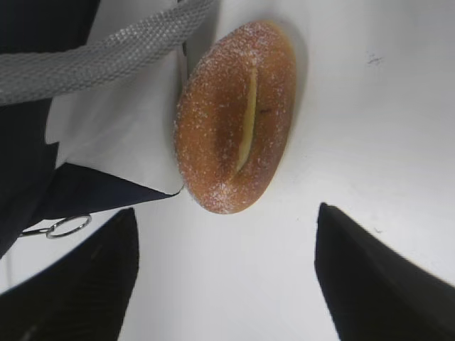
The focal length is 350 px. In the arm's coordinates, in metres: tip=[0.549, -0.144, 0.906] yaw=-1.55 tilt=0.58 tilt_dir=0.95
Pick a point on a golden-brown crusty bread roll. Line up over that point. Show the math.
Golden-brown crusty bread roll: pixel (236, 104)
Where the gripper would land: (307, 180)
Error right in the image ≈ -0.024 m
Error up in the image ≈ 0.048 m
Image right, in the arm's axes = (cos(yaw), sin(yaw)) = (cos(-1.55), sin(-1.55)) = (0.021, -1.000)
Image up, in the arm's axes = (-sin(yaw), cos(yaw)) = (1.000, 0.021)
Move = error right × image right + error up × image up = -0.024 × (0.021, -1.000) + 0.048 × (1.000, 0.021) = (0.047, 0.025) m
Target = tip + move = (0.549, -0.144) + (0.047, 0.025) = (0.596, -0.119) m
Distance to move = √(0.047² + 0.025²) = 0.053 m
Lined up before the move (within 0.02 m)? 0.053 ≥ 0.02, so no
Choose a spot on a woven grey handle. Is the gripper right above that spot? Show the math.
Woven grey handle: pixel (30, 76)
Where the gripper would land: (307, 180)
Error right in the image ≈ -0.054 m
Error up in the image ≈ 0.052 m
Image right, in the arm's axes = (cos(yaw), sin(yaw)) = (cos(-1.55), sin(-1.55)) = (0.021, -1.000)
Image up, in the arm's axes = (-sin(yaw), cos(yaw)) = (1.000, 0.021)
Move = error right × image right + error up × image up = -0.054 × (0.021, -1.000) + 0.052 × (1.000, 0.021) = (0.051, 0.055) m
Target = tip + move = (0.549, -0.144) + (0.051, 0.055) = (0.600, -0.089) m
Distance to move = √(0.051² + 0.055²) = 0.075 m
Lined up (within 0.02 m)? 0.075 ≥ 0.02, so no
